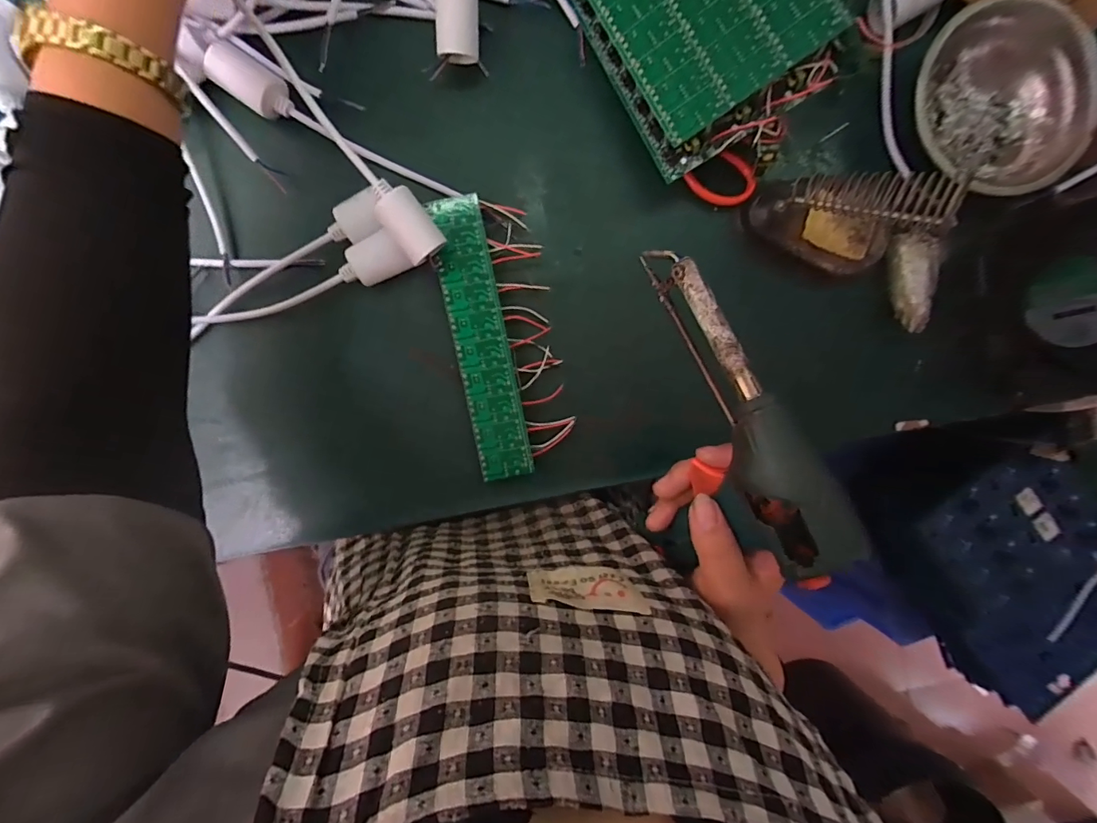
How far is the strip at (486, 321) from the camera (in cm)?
34.5
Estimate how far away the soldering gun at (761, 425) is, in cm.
24.4
